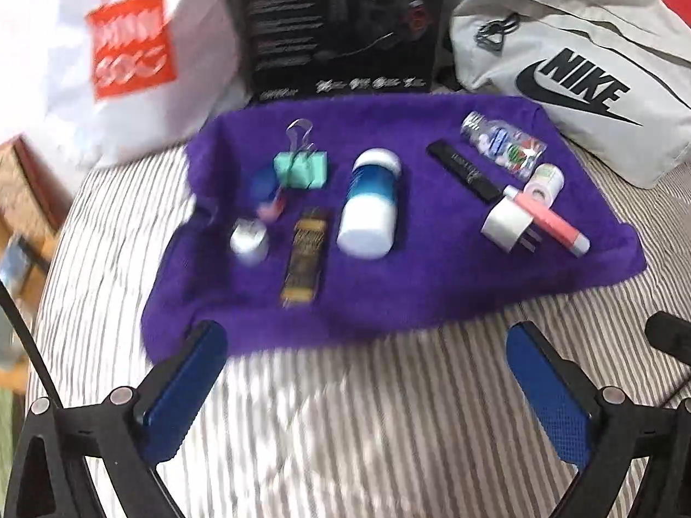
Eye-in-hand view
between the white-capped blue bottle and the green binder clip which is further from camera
the green binder clip
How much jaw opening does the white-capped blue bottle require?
about 3.5 centimetres
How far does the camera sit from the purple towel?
about 23.1 centimetres
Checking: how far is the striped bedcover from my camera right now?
about 16.6 centimetres
